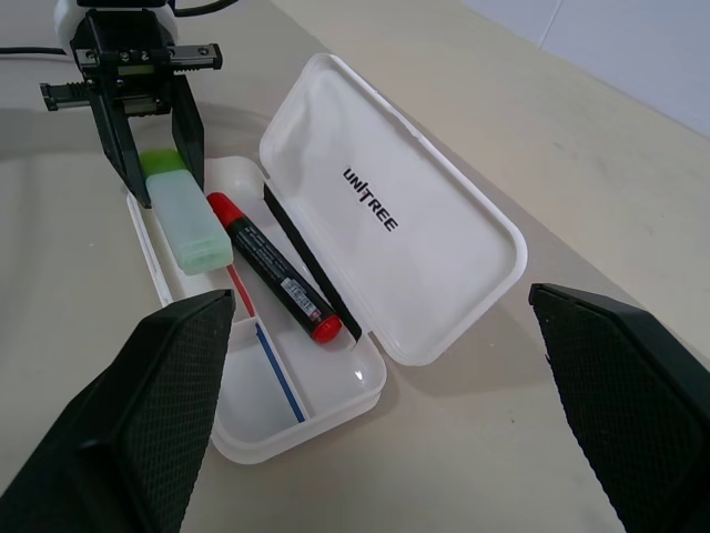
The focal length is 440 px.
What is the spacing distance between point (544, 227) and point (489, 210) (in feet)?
0.650

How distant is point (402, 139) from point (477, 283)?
93 millimetres

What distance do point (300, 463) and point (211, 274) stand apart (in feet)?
0.399

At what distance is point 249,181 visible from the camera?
12.88 inches

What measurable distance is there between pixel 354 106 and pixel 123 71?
0.133 metres

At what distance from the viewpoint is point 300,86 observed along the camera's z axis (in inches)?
11.94

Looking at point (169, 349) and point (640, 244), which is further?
point (640, 244)

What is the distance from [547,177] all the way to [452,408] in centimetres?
30.7

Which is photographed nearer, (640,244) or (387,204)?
(387,204)

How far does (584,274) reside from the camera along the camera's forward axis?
0.347m

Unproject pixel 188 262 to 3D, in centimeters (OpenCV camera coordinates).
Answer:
(-8.5, -0.1, 23.1)

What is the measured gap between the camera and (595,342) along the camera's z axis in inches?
3.00

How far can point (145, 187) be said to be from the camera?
0.256m

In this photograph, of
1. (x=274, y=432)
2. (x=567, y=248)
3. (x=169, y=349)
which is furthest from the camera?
(x=567, y=248)

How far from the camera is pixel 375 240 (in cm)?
25.9

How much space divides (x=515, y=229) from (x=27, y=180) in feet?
0.978

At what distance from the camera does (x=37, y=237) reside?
0.839ft

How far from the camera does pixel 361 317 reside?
0.258 m

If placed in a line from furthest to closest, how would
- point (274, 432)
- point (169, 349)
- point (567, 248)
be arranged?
point (567, 248) > point (274, 432) > point (169, 349)

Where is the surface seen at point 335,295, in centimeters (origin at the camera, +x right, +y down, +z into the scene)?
(-0.9, 1.9, 26.6)

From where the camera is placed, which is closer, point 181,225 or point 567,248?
point 181,225

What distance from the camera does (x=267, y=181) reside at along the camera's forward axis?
0.323m

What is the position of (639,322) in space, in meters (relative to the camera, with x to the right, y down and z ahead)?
(0.048, 0.010, 0.072)
